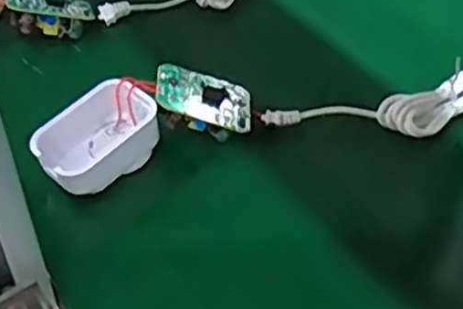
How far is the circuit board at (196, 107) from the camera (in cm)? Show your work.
Edges: (155, 87), (252, 119)
Actual span ~ 6.2 cm
Span in the image = sqrt((252 - 155)**2 + (119 - 87)**2) = 102 px
Focal length ~ 720 px
Distance = focal length * actual span / span in the image = 720 * 6.2 / 102 = 43.8 cm
